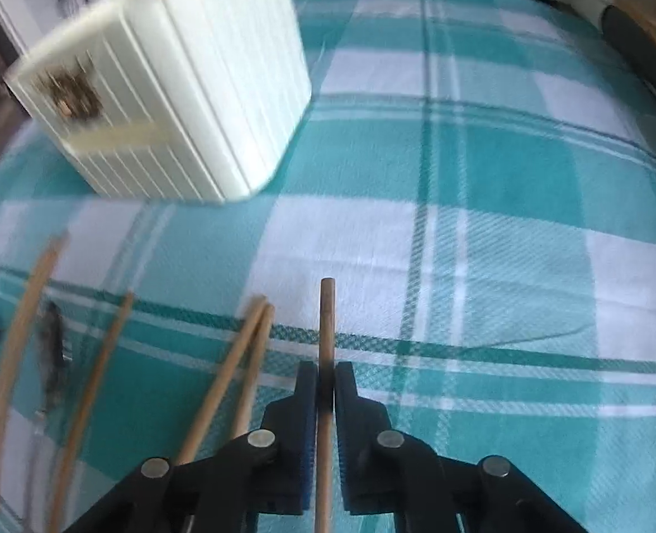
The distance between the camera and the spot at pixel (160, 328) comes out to 6.2 inches.
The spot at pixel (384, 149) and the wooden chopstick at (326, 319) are 4.5 inches apart.
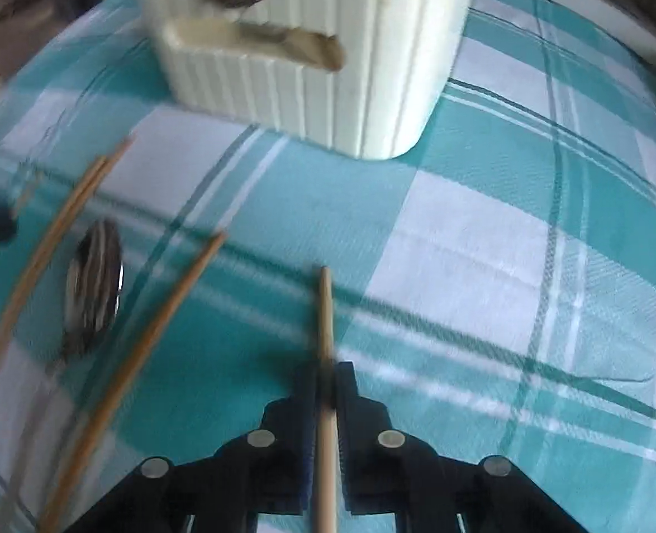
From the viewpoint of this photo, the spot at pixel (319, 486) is 4.1 inches away.
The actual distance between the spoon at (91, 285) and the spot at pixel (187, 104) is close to 4.9 inches.
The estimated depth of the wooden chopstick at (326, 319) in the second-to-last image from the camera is 5.2 inches.
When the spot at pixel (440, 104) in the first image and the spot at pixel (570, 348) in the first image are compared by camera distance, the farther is the spot at pixel (440, 104) in the first image.
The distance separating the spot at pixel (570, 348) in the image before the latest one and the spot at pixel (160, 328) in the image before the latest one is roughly 7.8 inches.
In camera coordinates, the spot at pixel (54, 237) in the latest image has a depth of 5.7 inches.
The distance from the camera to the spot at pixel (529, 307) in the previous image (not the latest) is 5.4 inches.
